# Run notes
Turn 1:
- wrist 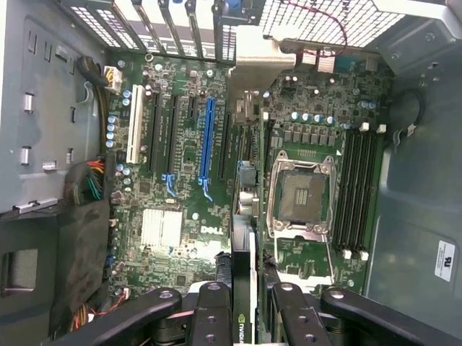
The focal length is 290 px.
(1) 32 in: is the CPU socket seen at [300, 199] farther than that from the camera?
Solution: no
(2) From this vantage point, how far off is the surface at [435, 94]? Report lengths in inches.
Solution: around 10.2 in
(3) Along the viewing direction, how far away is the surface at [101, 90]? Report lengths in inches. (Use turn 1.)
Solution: around 11.9 in
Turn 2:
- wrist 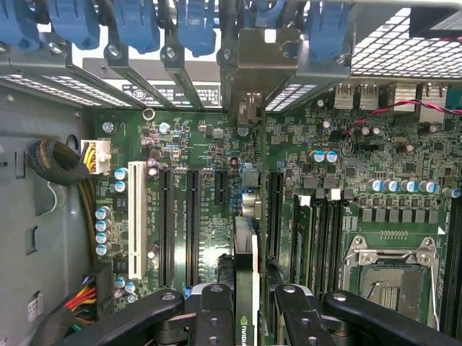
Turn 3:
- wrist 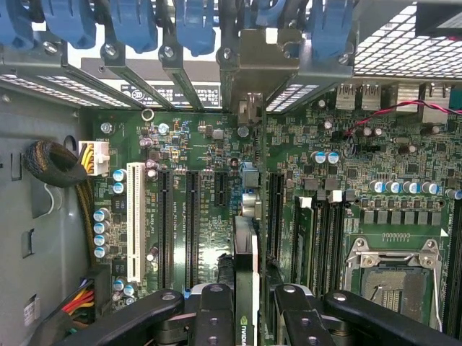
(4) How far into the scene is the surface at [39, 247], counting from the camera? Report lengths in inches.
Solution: around 6.4 in
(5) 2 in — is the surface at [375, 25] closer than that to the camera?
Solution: no
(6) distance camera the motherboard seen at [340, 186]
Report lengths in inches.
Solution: around 8.4 in
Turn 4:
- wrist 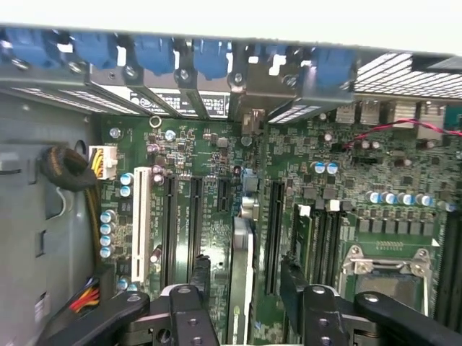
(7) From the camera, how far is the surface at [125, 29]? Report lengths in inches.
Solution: around 2.7 in
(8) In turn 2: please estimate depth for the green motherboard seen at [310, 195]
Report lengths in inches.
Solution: around 8.1 in
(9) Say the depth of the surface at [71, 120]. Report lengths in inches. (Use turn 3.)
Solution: around 7.5 in
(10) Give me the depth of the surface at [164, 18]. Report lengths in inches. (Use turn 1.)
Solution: around 9.0 in
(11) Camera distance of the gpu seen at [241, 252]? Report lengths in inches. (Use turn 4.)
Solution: around 6.0 in
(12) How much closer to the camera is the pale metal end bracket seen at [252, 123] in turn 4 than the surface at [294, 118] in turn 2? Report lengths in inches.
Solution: 2.1 in
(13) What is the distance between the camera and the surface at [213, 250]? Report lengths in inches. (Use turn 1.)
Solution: around 13.3 in
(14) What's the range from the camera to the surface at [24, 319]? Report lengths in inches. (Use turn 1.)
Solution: around 8.0 in
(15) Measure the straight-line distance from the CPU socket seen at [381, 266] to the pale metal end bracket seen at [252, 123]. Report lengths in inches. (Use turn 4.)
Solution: around 6.4 in
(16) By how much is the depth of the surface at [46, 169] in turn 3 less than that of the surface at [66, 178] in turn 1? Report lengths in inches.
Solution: 4.4 in
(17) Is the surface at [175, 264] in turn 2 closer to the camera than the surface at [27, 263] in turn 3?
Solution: no
